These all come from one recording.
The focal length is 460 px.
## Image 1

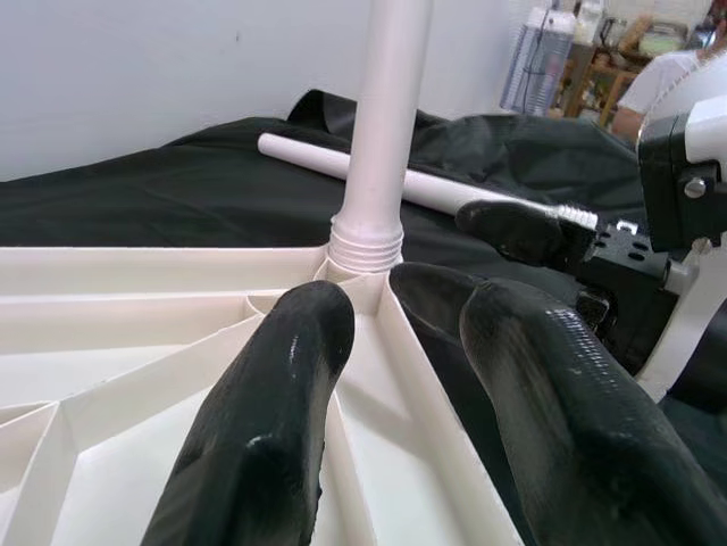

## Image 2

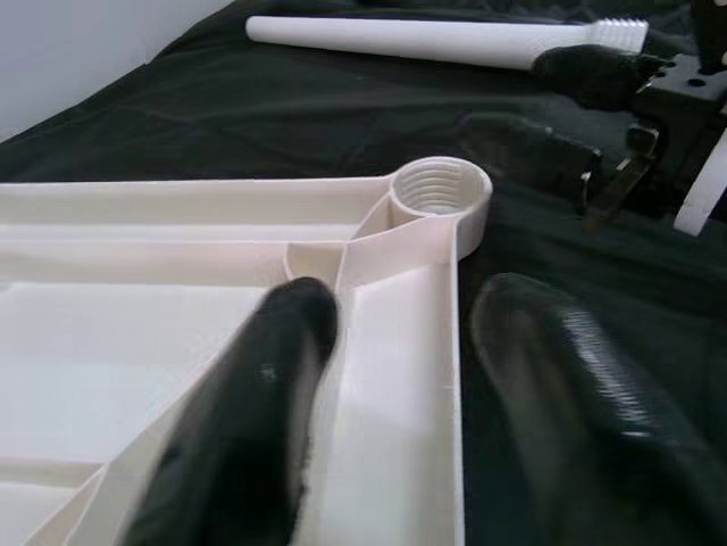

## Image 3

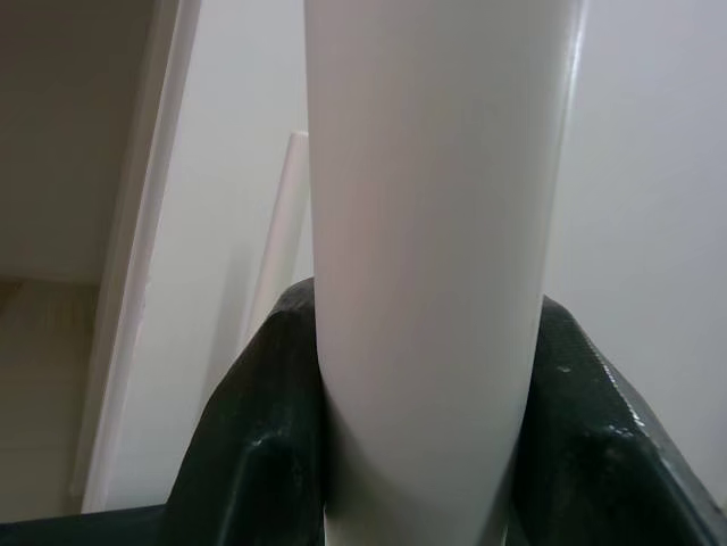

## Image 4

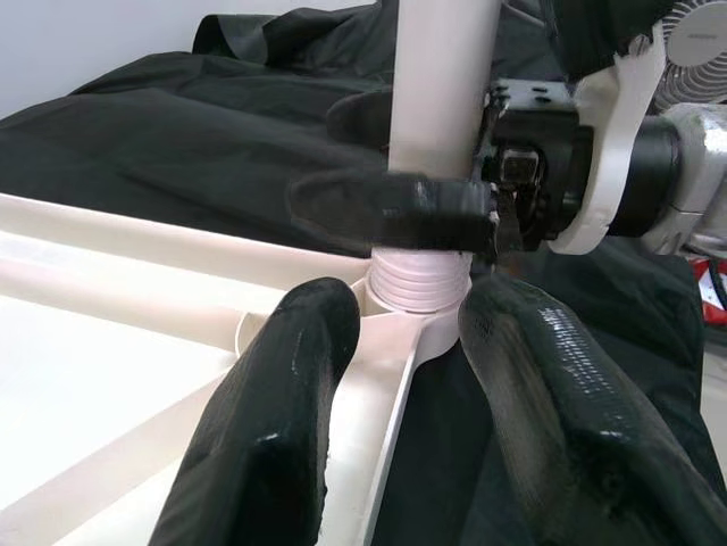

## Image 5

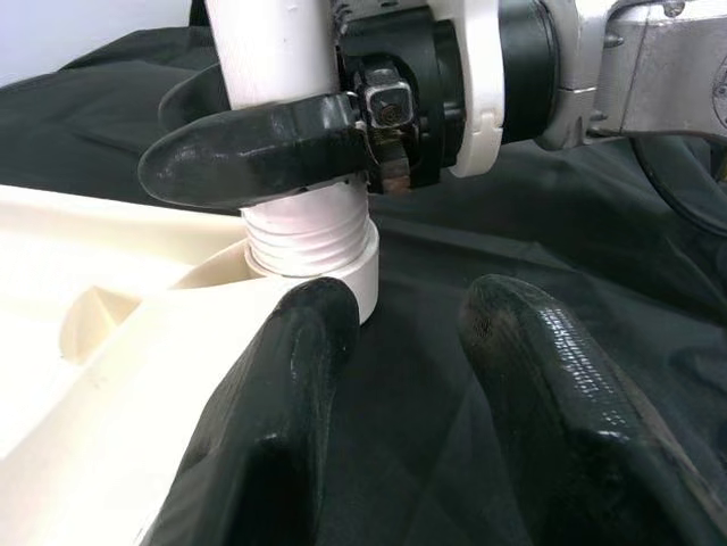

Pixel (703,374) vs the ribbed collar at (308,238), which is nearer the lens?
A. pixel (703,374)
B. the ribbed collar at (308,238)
B.
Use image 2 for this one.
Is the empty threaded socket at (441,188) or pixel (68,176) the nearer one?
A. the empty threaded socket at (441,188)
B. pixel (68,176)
A.
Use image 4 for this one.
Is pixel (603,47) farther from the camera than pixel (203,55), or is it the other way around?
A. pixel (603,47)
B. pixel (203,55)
B.
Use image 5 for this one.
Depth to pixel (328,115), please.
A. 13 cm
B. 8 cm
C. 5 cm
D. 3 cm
A.
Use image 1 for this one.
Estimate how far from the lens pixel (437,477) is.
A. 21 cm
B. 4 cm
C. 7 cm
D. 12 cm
A.
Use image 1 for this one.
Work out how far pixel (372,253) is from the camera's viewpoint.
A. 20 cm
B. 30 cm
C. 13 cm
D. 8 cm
B.
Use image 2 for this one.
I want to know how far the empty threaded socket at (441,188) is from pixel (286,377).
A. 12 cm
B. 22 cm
B.
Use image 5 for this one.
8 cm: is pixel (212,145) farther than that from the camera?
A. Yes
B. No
A.
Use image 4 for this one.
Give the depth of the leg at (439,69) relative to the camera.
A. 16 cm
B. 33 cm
A.
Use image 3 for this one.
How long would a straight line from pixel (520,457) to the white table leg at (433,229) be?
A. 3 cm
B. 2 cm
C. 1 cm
A.
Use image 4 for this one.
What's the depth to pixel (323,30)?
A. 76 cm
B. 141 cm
A.
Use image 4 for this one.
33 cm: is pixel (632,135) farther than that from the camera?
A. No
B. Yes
A.
